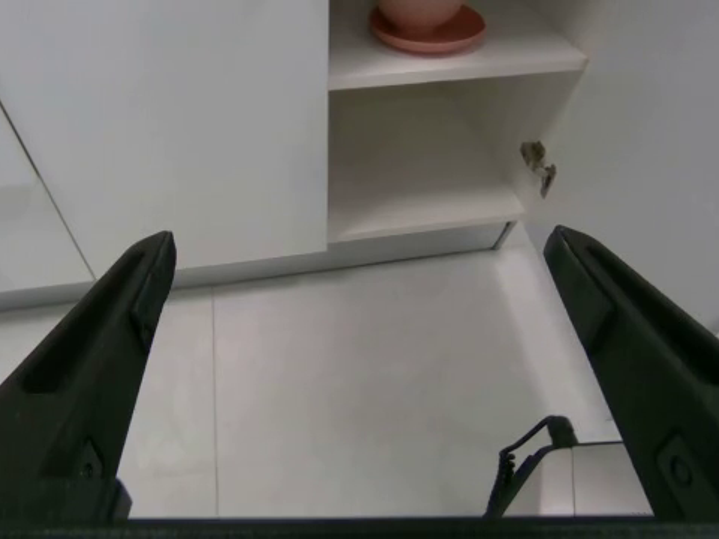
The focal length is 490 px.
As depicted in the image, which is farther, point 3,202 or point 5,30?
point 3,202

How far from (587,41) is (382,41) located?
0.285 meters

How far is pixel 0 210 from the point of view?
2.093ft

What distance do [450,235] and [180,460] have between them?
61.1 centimetres

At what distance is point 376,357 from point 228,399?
0.832 ft

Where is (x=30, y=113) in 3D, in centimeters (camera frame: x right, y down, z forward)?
(-39.1, -18.6, 55.7)

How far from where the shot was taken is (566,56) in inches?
27.83

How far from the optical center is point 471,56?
2.293 feet

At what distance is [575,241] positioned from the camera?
0.122m

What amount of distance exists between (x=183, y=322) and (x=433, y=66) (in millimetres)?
584

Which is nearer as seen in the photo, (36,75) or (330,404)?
(36,75)

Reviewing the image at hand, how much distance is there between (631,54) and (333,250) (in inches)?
21.03

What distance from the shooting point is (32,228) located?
0.671m

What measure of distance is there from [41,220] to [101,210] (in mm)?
86

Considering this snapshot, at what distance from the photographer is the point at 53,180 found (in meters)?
0.625

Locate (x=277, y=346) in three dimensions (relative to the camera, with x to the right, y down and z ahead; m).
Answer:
(-0.141, 0.134, 0.832)

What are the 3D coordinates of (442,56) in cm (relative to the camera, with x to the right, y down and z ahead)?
(11.5, -29.8, 69.4)

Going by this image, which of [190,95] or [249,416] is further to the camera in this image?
[249,416]

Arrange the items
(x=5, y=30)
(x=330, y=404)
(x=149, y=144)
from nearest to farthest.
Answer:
(x=5, y=30)
(x=149, y=144)
(x=330, y=404)

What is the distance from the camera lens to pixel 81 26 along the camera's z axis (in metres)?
0.507

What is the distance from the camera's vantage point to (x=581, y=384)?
0.821 meters

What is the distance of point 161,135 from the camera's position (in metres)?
0.616

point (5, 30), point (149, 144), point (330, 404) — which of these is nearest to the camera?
point (5, 30)
